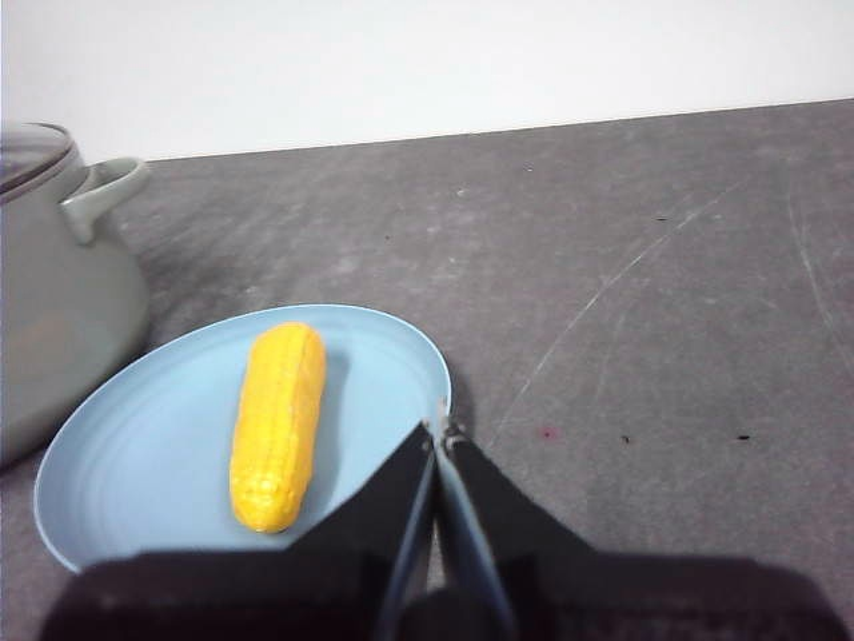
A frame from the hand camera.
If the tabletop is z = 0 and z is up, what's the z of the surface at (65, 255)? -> 3.9 inches.
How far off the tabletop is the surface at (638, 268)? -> 0.0 inches.
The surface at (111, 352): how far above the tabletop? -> 1.5 inches.
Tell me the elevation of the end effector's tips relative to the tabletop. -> 4.8 inches.
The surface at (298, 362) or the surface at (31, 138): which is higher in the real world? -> The surface at (31, 138).
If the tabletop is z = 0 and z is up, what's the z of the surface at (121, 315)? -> 2.0 inches.
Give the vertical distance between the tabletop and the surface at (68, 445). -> 0.9 inches.
